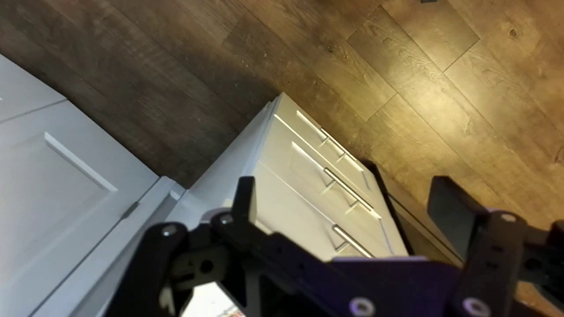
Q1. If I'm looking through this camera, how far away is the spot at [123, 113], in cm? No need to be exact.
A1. The depth is 130 centimeters.

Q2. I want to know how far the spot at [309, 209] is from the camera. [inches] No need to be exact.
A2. Somewhere near 23 inches.

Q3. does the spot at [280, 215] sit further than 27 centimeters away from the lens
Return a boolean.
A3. True

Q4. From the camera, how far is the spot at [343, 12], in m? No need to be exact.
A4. It's 1.10 meters away.

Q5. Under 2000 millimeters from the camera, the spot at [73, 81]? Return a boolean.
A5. True

